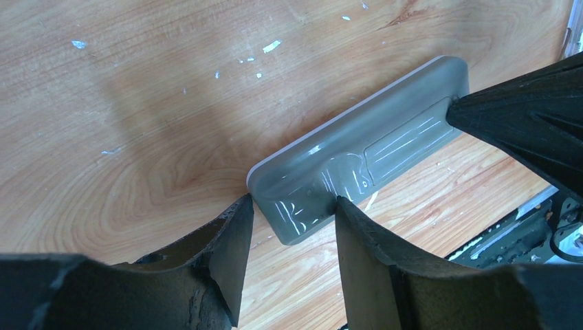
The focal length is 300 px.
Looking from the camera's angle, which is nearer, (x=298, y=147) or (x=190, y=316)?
(x=190, y=316)

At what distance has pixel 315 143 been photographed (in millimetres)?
139

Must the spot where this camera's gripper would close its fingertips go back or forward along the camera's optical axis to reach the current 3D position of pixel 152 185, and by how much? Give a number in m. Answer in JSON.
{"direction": "back", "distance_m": 0.019}

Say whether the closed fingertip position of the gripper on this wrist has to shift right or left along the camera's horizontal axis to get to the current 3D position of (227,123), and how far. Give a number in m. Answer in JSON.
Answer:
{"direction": "left", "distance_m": 0.030}

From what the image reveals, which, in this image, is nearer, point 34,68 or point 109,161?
point 34,68

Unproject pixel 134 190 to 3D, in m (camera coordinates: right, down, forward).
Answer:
(-0.070, 0.010, 0.128)

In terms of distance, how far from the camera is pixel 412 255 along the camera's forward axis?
0.08 m

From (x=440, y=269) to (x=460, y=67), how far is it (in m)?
0.13

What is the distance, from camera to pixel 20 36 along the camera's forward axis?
9.5 cm

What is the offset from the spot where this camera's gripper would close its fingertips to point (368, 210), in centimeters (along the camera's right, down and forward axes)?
(4.8, 1.0, 4.3)

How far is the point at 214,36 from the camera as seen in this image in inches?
4.62

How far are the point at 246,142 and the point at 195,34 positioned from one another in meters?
0.05

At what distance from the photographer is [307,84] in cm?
14.1

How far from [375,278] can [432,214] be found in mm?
165

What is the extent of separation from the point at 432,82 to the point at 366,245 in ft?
0.33

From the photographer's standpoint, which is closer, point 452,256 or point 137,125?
point 137,125

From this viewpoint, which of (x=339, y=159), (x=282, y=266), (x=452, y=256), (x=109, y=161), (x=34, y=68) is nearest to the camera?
(x=34, y=68)

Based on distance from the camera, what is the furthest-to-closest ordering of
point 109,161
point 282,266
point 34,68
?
point 282,266
point 109,161
point 34,68

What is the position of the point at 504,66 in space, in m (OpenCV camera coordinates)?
(0.136, -0.066, 0.192)

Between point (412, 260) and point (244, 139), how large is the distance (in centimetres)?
9.2

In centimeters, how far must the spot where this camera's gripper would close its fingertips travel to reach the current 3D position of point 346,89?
6.3

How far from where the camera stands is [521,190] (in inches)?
10.35

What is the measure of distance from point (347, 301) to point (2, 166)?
0.448 ft

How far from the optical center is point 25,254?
0.12 m

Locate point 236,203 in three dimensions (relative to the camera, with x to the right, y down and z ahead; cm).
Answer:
(-2.6, 1.5, 12.8)

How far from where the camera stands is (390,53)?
15.3cm

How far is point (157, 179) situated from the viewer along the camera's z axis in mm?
130
